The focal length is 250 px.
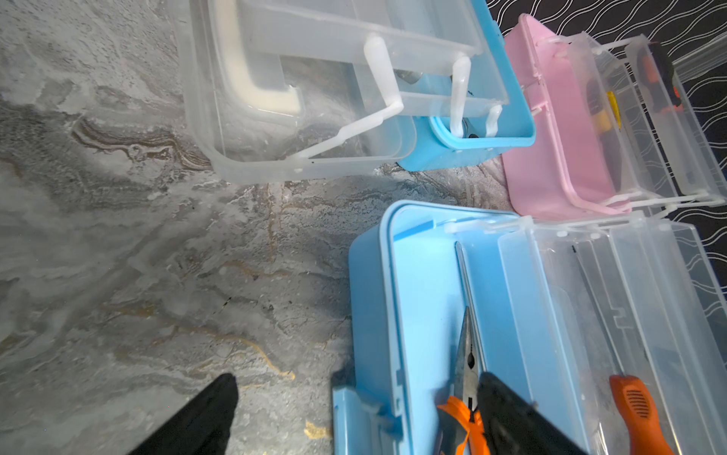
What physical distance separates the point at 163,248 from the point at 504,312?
0.906 ft

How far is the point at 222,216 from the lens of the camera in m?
0.179

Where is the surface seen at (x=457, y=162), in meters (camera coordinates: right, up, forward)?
(0.107, 0.053, 0.274)

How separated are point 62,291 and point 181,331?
61 mm

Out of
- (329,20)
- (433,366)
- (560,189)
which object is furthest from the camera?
(560,189)

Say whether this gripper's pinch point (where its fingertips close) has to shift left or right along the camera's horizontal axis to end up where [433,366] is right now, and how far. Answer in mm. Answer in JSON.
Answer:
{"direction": "right", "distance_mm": 67}

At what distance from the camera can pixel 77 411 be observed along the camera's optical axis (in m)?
0.130

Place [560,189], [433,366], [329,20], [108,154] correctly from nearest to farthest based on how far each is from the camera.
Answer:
[329,20], [108,154], [433,366], [560,189]

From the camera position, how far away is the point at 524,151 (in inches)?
13.38

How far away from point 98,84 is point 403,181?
0.238 m

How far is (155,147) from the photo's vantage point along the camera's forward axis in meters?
0.171

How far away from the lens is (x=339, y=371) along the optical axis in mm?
190

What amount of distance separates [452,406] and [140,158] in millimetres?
293

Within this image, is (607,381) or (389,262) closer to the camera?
(389,262)

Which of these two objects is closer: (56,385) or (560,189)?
(56,385)

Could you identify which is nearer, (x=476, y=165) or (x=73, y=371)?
(x=73, y=371)

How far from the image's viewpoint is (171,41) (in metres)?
0.190

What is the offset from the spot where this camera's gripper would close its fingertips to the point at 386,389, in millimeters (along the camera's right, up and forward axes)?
(16, -41, 47)

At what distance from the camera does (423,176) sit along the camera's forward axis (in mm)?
272

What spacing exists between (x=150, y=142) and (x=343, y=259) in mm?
155

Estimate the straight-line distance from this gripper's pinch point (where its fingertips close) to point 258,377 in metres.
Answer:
0.109

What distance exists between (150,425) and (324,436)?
0.104m

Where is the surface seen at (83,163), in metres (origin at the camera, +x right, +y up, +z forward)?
(-0.165, 0.029, 0.152)

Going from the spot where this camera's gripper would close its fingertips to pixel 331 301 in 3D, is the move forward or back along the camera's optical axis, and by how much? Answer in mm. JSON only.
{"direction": "forward", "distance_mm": 104}

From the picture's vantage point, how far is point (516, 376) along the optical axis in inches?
8.83

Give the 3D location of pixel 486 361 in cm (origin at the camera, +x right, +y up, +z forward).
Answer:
(12.5, -13.4, 24.8)

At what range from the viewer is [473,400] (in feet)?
0.733
